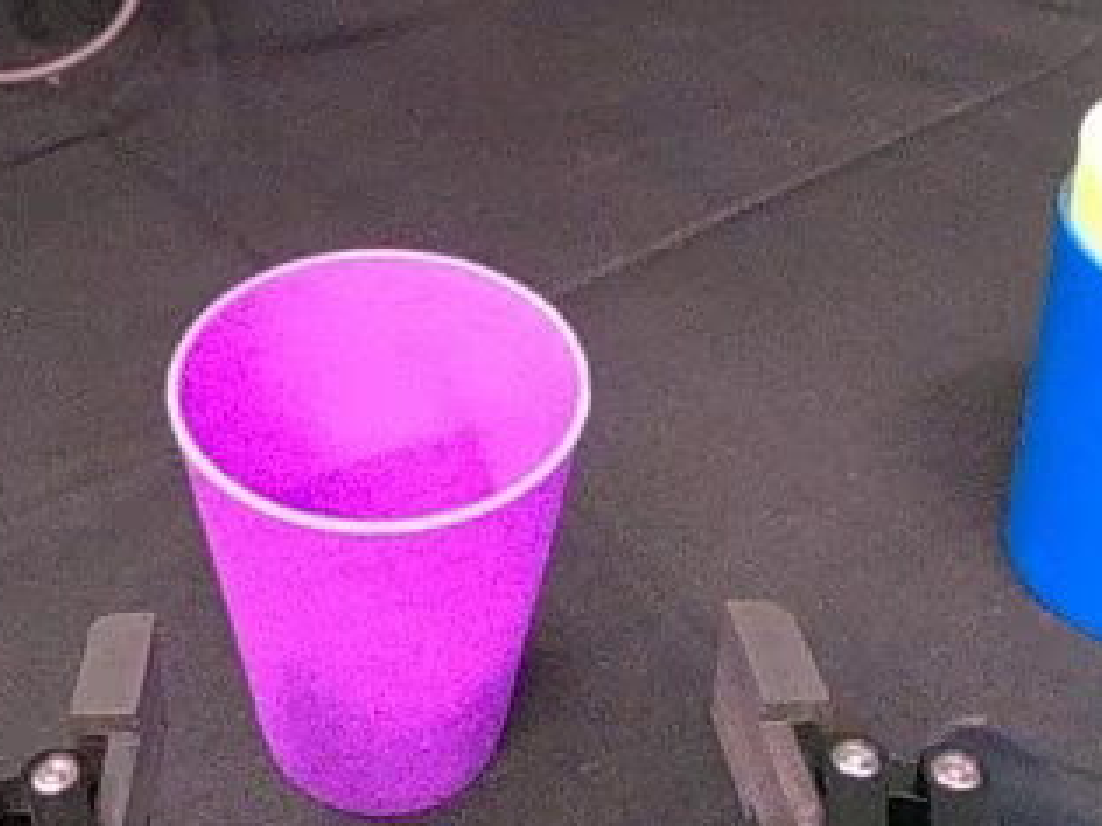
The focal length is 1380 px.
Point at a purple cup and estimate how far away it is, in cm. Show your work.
Location: (376, 404)
Endpoints: (278, 766), (416, 252)
Span in pixels = sqrt((416 - 278)^2 + (766 - 252)^2) = 532 px
True span ≈ 9.2 cm
Distance = focal length * true span / span in pixels = 1380 * 9.2 / 532 = 23.9 cm
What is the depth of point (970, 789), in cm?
14.8
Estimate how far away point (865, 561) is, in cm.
28.1
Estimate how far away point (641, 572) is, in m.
0.280
